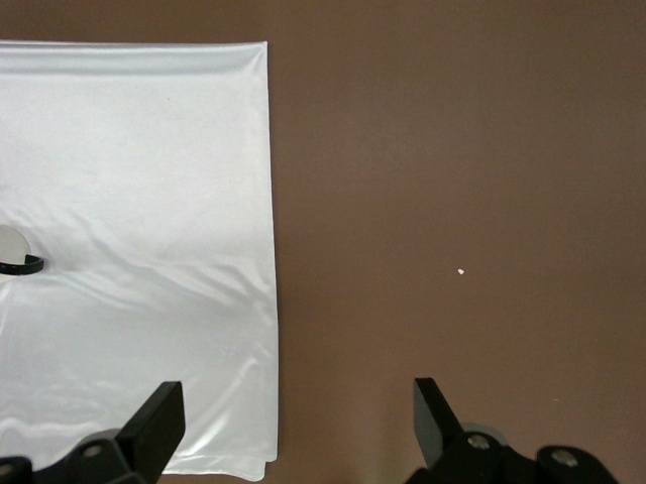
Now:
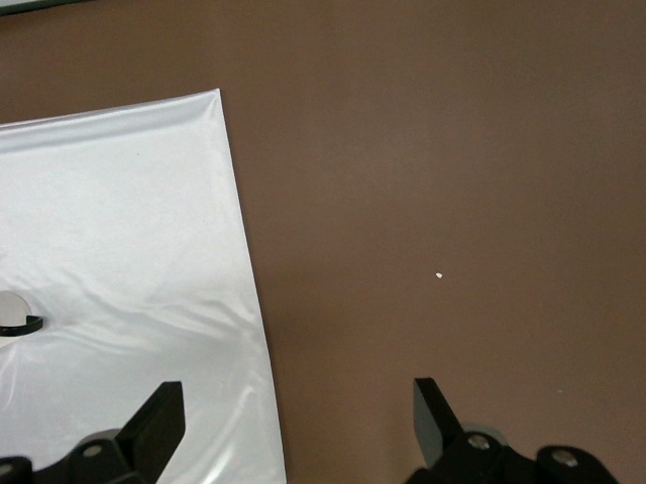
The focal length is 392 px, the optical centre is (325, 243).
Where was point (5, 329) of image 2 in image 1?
[4, 266]
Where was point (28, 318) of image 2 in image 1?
[28, 257]
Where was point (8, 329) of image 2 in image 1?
[7, 266]
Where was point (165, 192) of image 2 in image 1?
[192, 144]
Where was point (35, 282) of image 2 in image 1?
[39, 220]
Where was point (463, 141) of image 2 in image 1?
[509, 140]
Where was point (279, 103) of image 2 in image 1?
[328, 68]
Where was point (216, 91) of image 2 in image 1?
[263, 44]
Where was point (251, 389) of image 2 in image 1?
[255, 361]
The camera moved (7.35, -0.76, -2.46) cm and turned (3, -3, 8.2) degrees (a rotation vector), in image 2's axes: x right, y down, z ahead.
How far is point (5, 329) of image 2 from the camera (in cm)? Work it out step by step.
Match in image 1: (4, 266)
Lens distortion: small
Corrected for the turn = (4, 266) rotated by (-3, 3, -8.2) degrees = (42, 328)
Parallax in x = 42 − 5 = 37 px
Pixels from centre = 42 − 325 = -283 px
Depth = (focal length × move right − pixels from centre × move ahead) / parallax = (392 × 7.35 − (-283) × (-2.46)) / 37 = (2881.2 − 696.18) / 37 = 2185.02 / 37 = 59.1 cm
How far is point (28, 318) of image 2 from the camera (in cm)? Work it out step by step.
Match in image 1: (28, 257)
Lens distortion: small
Corrected for the turn = (28, 257) rotated by (-3, 3, -8.2) degrees = (64, 316)
Parallax in x = 64 − 28 = 36 px
Pixels from centre = 64 − 325 = -261 px
Depth = (focal length × move right − pixels from centre × move ahead) / parallax = (392 × 7.35 − (-261) × (-2.46)) / 36 = (2881.2 − 642.06) / 36 = 2239.14 / 36 = 62.2 cm
